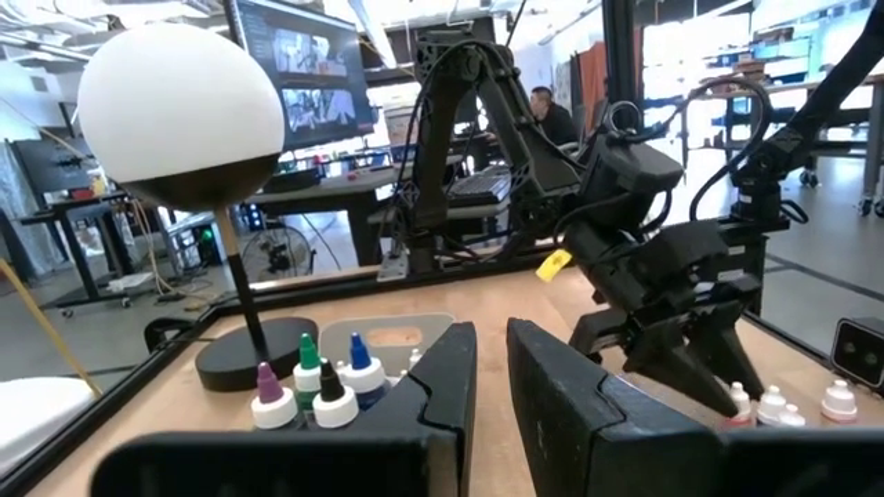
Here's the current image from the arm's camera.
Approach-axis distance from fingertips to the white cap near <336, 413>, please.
0.133 m
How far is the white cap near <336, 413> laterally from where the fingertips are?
Left 0.079 m
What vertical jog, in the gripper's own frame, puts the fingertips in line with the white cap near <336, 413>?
Down 0.136 m
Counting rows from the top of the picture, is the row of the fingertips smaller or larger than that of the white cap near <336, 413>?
Smaller
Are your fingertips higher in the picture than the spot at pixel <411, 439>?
Yes
